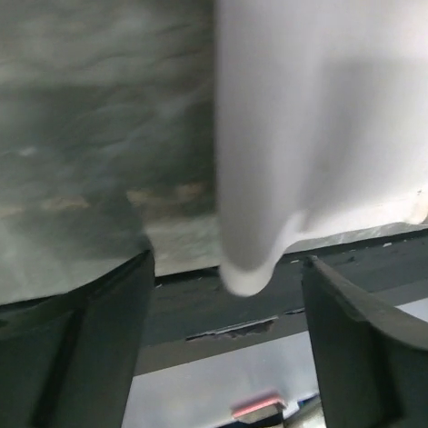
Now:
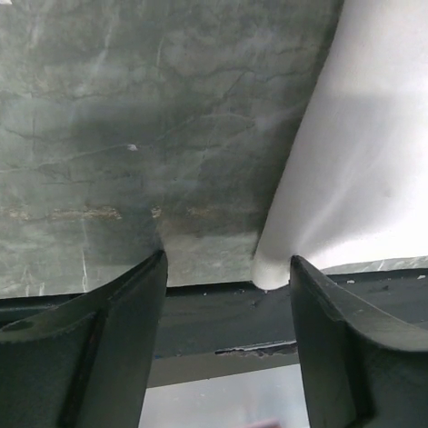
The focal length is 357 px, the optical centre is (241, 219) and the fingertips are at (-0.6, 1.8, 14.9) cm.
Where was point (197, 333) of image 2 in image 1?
[162, 324]
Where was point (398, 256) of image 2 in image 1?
[357, 228]
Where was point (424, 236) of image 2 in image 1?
[378, 207]
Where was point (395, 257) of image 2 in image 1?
[354, 229]
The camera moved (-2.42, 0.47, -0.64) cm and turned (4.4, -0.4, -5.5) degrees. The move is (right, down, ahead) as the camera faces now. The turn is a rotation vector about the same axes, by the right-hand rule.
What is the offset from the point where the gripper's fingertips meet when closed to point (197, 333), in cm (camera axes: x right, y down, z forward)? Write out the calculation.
Same point in image 1: (162, 324)
Lens distortion: small
With the camera's turn undone = (162, 324) rotated by (-4.4, 0.4, 5.5) degrees = (151, 346)
Parallax in x = 151 - 197 = -46 px
Pixels from centre = 151 - 241 = -90 px
Depth = (focal length * move right - pixels from centre * move ahead) / parallax = (357 * (-2.42) - (-90) * (-0.64)) / (-46) = (-863.94 - 57.6) / (-46) = -921.54 / (-46) = 20.0 cm
Right of the camera = (x - centre x) * depth / focal length = (197 - 241) * 20.0 / 357 = -2.5 cm
Down from the camera = (y - centre y) * depth / focal length = (333 - 219) * 20.0 / 357 = 6.4 cm
Offset = (right, down, depth) - fingertips = (-2.5, 6.4, 20.0) - (-0.6, 1.8, 14.9) = (-1.9, 4.6, 5.1) cm
Between the fingers? no
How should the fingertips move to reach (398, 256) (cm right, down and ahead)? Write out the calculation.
Same point in image 1: (357, 228)
Lens distortion: small
With the camera's turn undone = (357, 228) rotated by (-4.4, 0.4, 5.5) degrees = (358, 267)
Parallax in x = 358 - 398 = -40 px
Pixels from centre = 358 - 241 = 117 px
Depth = (focal length * move right - pixels from centre * move ahead) / parallax = (357 * (-2.42) - 117 * (-0.64)) / (-40) = (-863.94 - (-74.88)) / (-40) = -789.06 / (-40) = 19.7 cm
Right of the camera = (x - centre x) * depth / focal length = (398 - 241) * 19.7 / 357 = 8.7 cm
Down from the camera = (y - centre y) * depth / focal length = (256 - 219) * 19.7 / 357 = 2.0 cm
Offset = (right, down, depth) - fingertips = (8.7, 2.0, 19.7) - (-0.6, 1.8, 14.9) = (9.3, 0.2, 4.8) cm
Between the fingers? no
